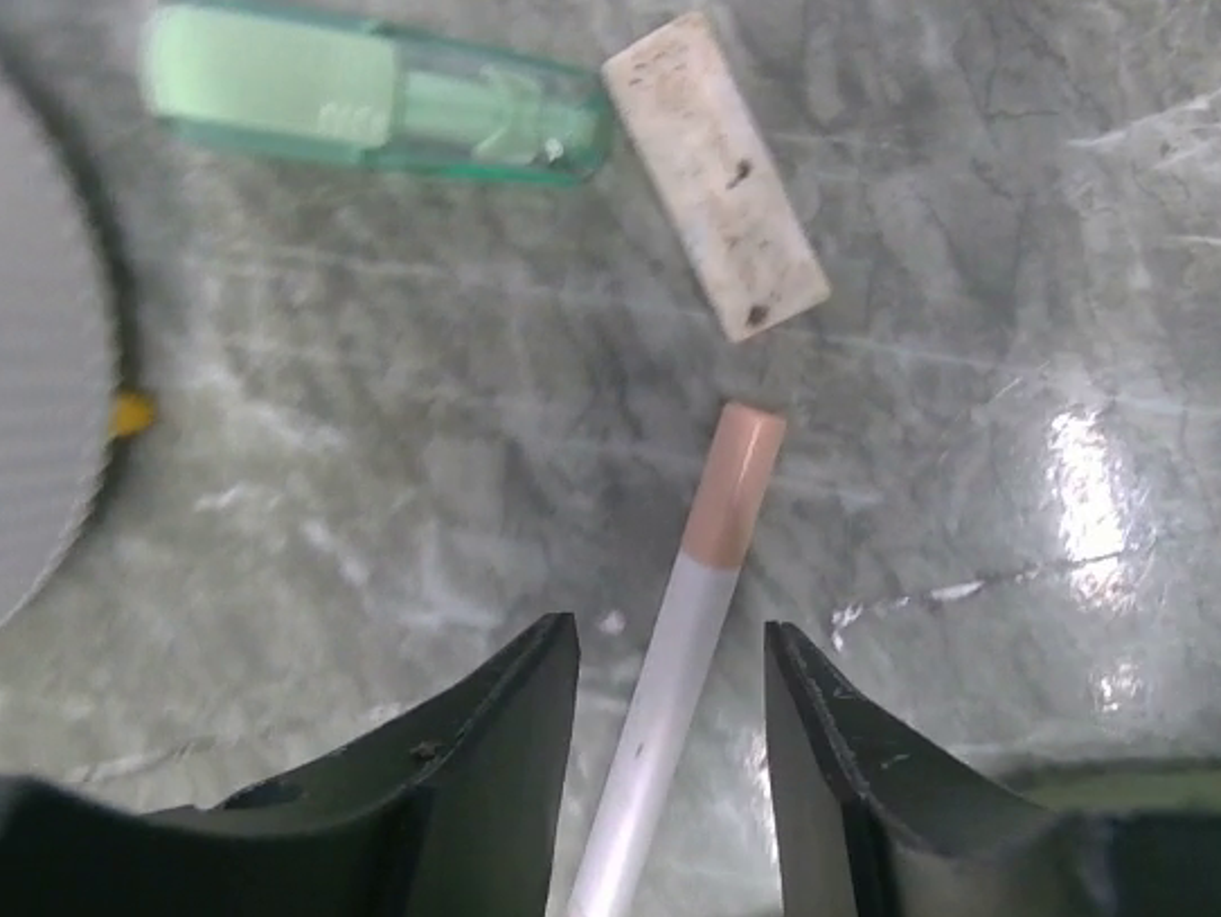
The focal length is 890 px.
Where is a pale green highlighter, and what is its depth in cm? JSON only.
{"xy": [253, 77], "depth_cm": 15.8}
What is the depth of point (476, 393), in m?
0.178
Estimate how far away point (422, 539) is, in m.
0.185
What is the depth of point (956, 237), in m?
0.163
